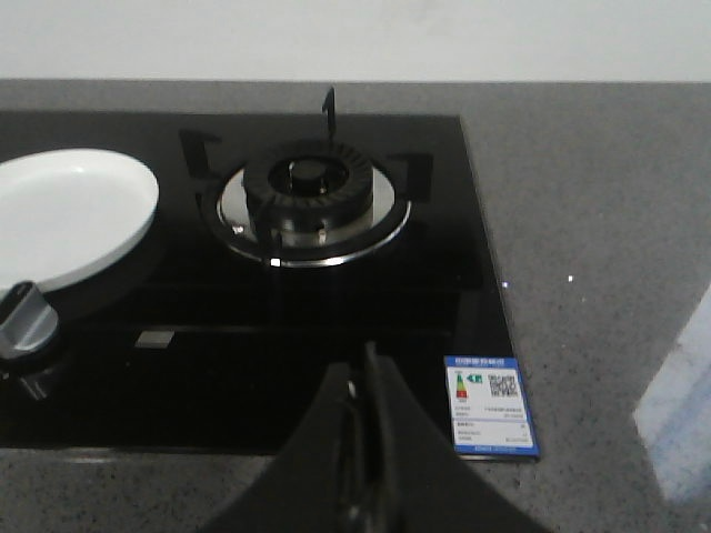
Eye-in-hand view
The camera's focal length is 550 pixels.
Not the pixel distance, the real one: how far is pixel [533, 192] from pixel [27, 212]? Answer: 44.3 centimeters
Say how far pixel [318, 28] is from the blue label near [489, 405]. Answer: 49.5 centimeters
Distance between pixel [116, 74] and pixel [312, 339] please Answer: 51.4 centimeters
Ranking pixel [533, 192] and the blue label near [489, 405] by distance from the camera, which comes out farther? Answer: Pixel [533, 192]
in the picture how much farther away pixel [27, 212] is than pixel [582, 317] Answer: 8.1 centimeters
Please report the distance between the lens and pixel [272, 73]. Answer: 68.8 centimeters
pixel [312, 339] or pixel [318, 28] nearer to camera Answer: Pixel [312, 339]
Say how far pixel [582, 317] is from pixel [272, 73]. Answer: 48.1 centimeters
